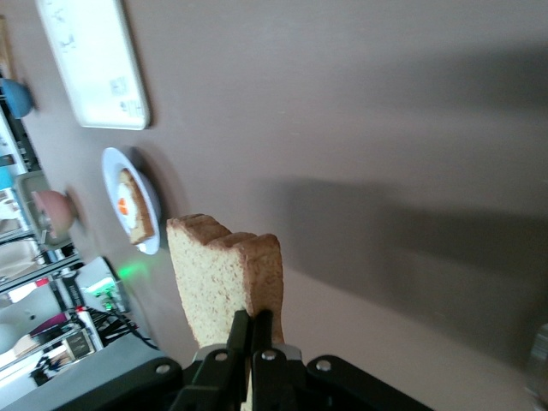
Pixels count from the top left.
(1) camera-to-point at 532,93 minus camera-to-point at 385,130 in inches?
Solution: -2.7
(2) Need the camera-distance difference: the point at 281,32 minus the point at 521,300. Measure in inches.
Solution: 2.5
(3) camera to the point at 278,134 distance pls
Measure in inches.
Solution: 12.8
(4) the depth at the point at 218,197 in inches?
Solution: 17.7
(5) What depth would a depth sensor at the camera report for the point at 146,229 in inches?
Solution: 23.4
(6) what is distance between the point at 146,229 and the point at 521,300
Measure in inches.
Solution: 21.5
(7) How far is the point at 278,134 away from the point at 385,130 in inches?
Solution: 4.5
